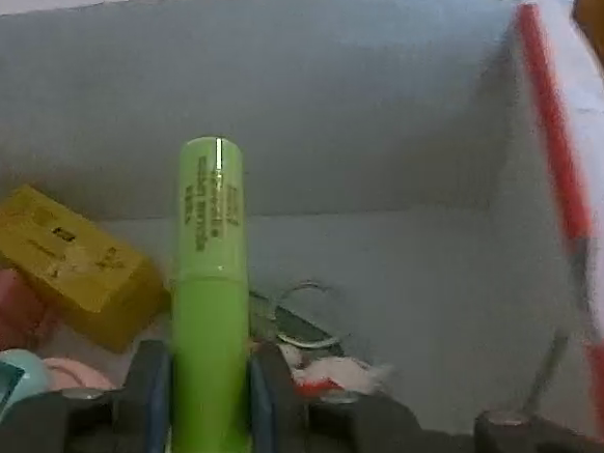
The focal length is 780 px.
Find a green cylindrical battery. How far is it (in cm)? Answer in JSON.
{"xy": [208, 295], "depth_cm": 14.2}
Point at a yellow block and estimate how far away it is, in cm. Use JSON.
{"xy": [104, 286], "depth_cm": 27.6}
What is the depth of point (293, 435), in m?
0.098
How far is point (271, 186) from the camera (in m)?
0.308
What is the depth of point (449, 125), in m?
0.274
